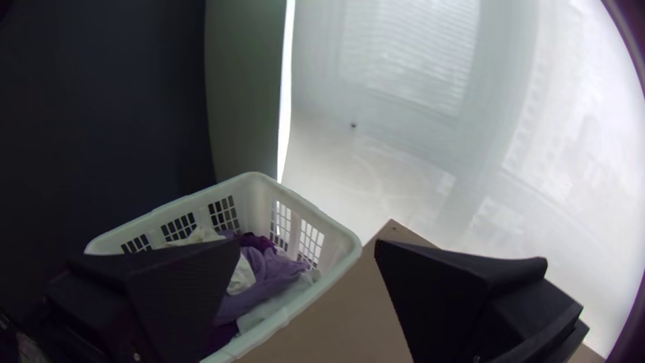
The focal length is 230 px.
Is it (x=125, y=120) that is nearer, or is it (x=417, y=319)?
(x=417, y=319)

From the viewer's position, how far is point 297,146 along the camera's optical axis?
706 millimetres

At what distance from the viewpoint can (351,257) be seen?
16.60 inches

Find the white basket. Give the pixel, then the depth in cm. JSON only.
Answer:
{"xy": [254, 195], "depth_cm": 67.0}

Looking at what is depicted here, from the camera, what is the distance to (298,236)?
593mm

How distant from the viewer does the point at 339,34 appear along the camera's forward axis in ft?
1.505

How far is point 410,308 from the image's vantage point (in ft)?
0.235

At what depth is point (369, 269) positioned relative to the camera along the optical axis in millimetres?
409

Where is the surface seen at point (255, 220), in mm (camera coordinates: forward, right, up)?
(697, -156, -107)

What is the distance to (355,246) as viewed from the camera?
17.46 inches

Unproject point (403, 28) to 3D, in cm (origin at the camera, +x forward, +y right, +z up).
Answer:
(36.7, 20.1, 32.5)

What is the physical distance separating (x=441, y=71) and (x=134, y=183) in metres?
1.096

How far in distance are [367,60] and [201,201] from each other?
0.537m

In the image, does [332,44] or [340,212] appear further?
[340,212]

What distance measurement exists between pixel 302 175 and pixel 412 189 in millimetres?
347

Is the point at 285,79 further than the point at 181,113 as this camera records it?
No

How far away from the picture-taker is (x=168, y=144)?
857 mm

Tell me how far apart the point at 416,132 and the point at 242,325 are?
52.5 cm
